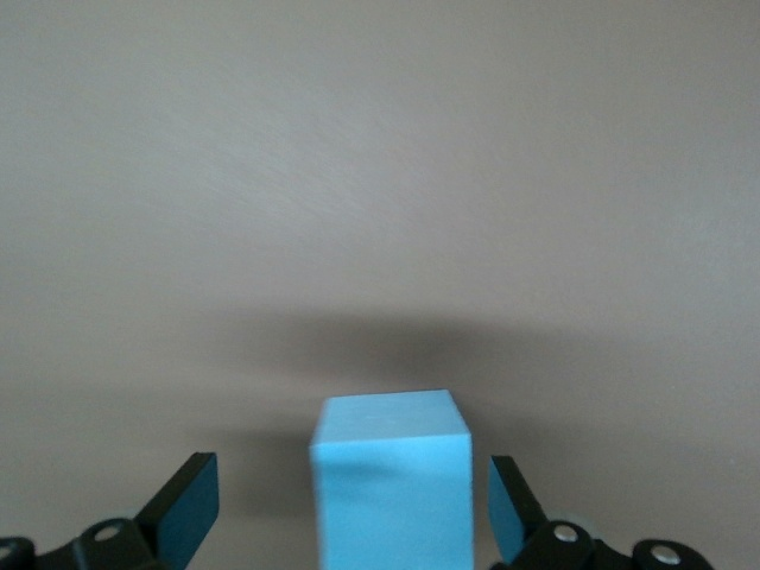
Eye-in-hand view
Input: Can you see a blue block? Answer yes or no.
Output: Yes
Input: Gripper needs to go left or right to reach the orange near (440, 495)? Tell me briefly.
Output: I can't find the orange in this picture.
